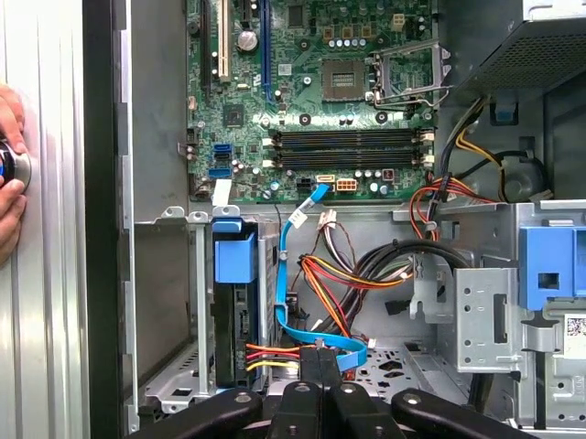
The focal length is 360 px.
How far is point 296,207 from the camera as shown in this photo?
375 millimetres

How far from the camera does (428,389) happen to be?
0.266m

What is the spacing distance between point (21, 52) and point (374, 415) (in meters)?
0.517

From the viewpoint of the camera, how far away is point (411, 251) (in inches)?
12.23

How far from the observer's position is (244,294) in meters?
0.233

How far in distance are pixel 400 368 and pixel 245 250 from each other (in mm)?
193

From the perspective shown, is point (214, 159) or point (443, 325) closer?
point (443, 325)

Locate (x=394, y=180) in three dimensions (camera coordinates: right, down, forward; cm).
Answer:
(9.9, -4.3, 35.6)

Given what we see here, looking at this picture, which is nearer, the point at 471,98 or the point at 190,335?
the point at 471,98

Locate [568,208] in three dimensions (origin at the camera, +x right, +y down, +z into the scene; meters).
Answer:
(0.154, -0.009, 0.201)

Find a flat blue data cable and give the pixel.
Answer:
(281, 285)

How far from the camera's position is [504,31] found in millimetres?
229

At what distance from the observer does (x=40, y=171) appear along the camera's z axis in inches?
16.00

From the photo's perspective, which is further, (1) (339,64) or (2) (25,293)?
(2) (25,293)

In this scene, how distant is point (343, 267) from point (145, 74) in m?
0.239

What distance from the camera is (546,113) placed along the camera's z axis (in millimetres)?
351

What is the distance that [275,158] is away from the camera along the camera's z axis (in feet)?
1.147

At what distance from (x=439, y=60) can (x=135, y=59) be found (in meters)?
0.262
